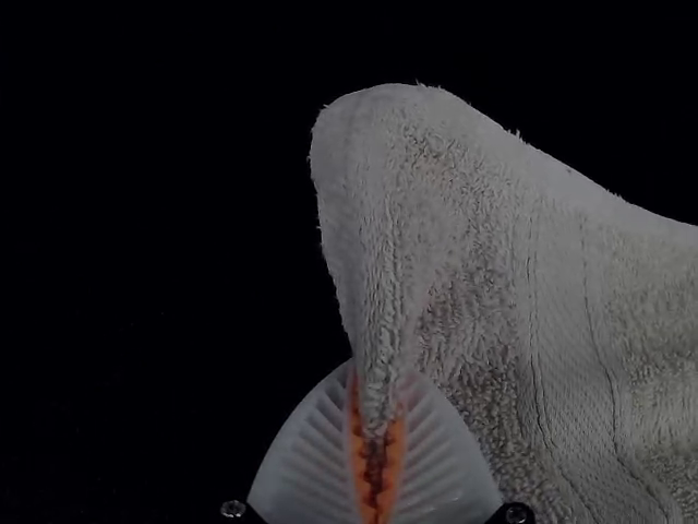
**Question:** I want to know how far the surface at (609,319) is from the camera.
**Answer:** 15.8 cm

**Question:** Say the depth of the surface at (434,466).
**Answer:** 10.2 cm

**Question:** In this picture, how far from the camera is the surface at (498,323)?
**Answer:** 15.0 cm

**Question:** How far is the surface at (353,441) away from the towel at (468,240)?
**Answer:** 6.4 cm

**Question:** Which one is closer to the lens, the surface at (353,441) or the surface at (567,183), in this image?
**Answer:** the surface at (353,441)

